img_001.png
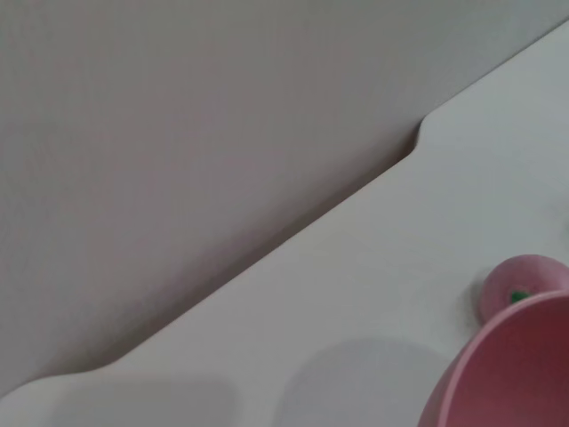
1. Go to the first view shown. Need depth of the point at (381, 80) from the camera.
41.9 cm
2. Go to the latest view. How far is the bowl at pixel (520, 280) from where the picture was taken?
35.7 cm
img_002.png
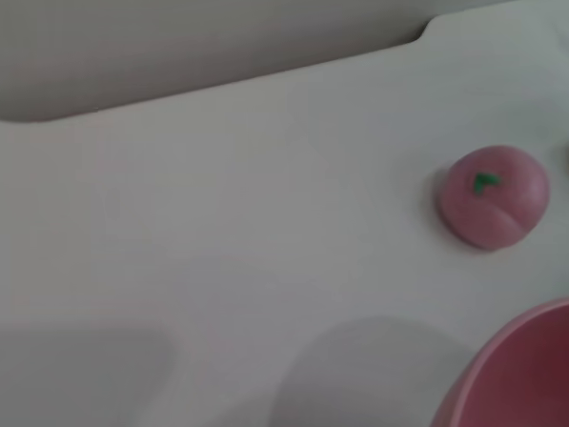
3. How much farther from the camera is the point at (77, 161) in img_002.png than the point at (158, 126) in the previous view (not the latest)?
4.4 cm
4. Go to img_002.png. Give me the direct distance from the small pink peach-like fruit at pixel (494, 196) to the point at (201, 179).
17.4 cm
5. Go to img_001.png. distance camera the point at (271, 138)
36.3 cm
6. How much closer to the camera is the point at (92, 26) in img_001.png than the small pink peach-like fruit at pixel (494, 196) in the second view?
13.0 cm
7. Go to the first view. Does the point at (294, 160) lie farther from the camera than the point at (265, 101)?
yep
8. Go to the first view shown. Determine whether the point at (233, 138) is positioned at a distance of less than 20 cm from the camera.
nope
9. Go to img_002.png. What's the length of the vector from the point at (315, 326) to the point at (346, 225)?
7.3 cm
